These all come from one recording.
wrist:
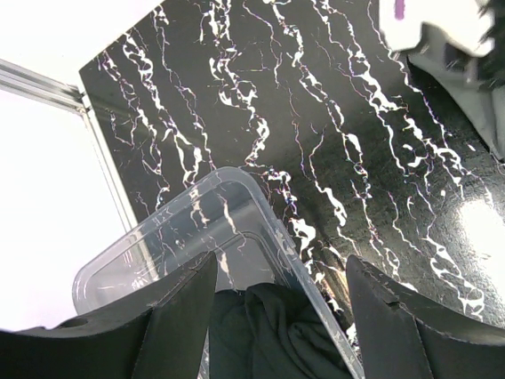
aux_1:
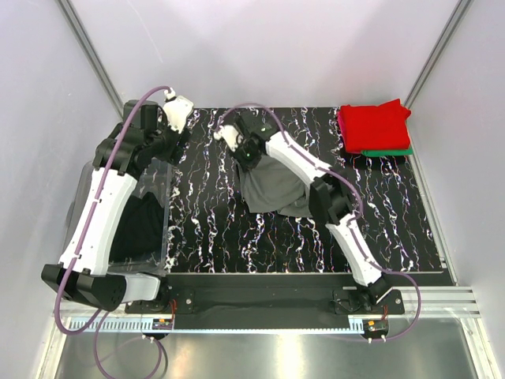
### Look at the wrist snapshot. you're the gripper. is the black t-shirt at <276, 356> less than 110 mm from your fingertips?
no

